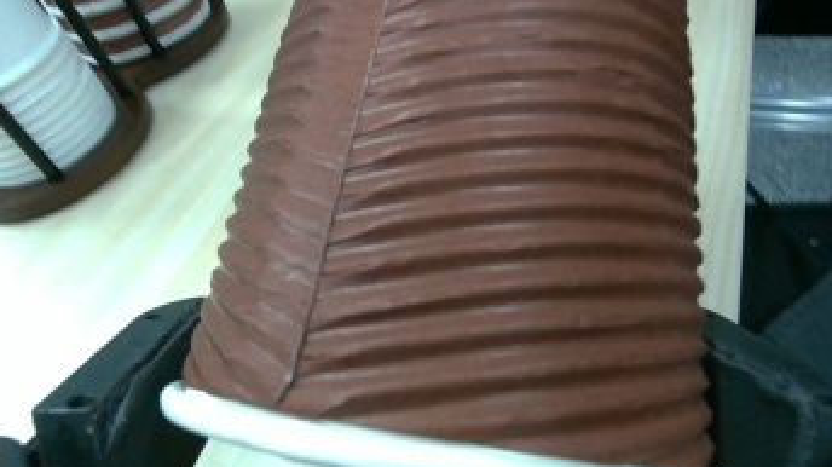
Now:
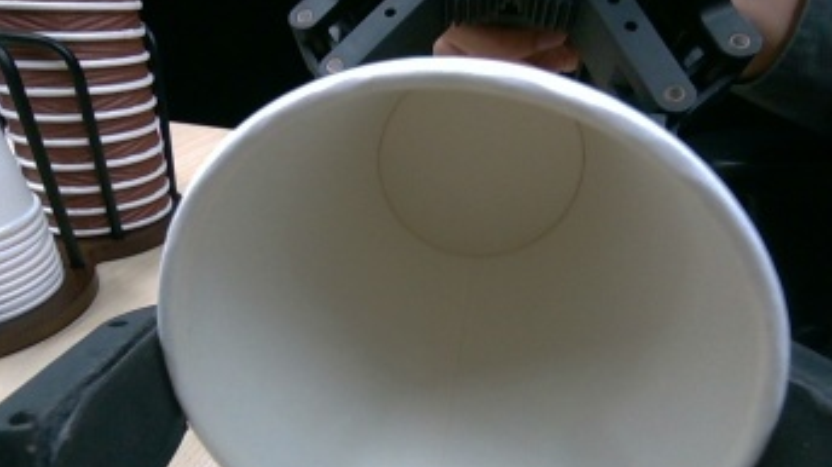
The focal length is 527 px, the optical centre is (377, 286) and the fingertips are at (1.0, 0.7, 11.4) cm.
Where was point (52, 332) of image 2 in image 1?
[115, 169]
